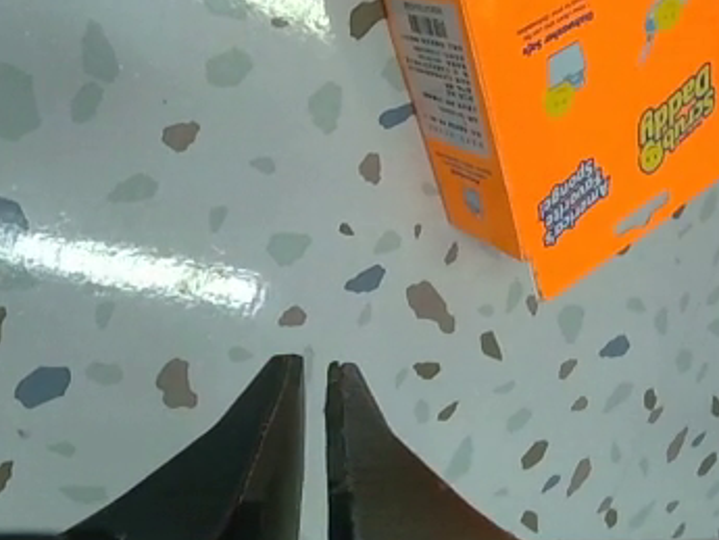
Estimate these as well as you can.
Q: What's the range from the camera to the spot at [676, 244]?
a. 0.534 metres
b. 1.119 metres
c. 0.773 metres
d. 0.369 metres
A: d
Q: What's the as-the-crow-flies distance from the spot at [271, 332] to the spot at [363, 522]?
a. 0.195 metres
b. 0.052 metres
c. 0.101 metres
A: a
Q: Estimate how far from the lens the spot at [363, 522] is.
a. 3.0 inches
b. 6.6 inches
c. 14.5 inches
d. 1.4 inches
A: a
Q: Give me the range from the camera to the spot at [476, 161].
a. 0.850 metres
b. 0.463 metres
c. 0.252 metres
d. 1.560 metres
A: c
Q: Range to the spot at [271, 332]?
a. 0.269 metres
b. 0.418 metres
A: a
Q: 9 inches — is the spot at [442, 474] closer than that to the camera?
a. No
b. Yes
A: a
